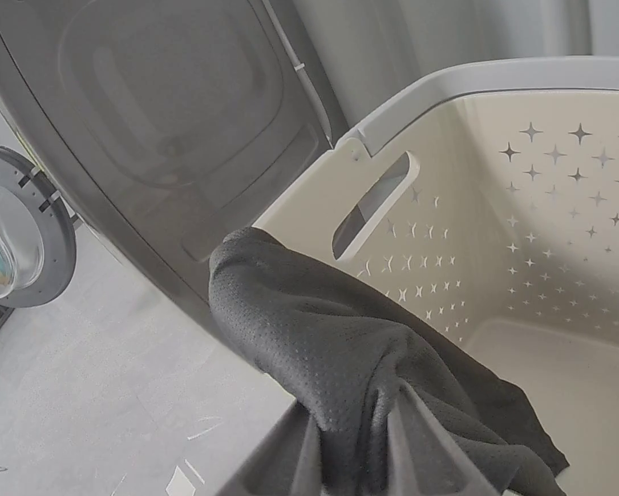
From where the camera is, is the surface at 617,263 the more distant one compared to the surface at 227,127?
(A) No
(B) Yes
A
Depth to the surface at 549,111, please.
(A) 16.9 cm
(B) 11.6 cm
A
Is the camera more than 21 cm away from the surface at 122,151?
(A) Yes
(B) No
A
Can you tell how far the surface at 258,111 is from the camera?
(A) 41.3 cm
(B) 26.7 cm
A
